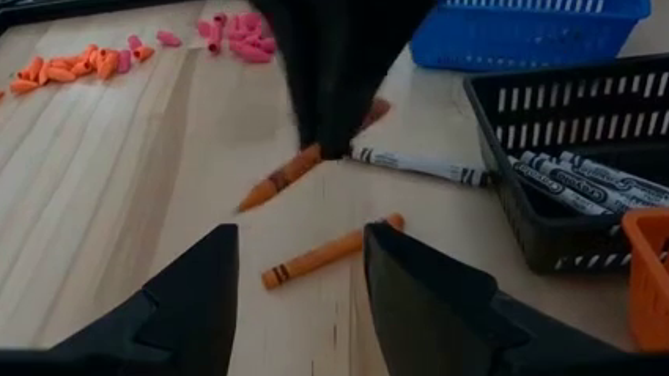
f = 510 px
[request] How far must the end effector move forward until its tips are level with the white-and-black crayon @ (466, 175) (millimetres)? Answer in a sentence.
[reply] Ignoring sideways offset, the white-and-black crayon @ (466, 175) is ahead of the fingertips along the gripper's axis by 178mm.
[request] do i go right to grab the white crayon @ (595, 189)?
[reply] yes
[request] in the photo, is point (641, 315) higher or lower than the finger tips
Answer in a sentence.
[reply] Point (641, 315) is lower in the photo.
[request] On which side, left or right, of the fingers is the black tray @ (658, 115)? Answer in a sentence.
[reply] With the gripper as reference, the black tray @ (658, 115) sits to the right.
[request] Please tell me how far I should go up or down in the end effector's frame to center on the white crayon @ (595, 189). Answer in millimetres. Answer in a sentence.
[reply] In the gripper's frame, the vertical correction needed to align with the white crayon @ (595, 189) is 47mm down.
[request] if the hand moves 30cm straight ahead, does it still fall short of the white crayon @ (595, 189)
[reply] no
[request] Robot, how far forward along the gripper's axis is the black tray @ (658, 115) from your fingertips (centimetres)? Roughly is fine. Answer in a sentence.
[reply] Moving straight along its axis, the tool tip reaches the level of the black tray @ (658, 115) after 18cm.
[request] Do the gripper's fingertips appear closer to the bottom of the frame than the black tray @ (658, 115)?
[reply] Yes.
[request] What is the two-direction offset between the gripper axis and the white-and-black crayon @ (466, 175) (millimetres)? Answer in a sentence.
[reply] In the gripper frame, pointing the fingers straight at the white-and-black crayon @ (466, 175) calls for a shift of 106mm right and 52mm down.
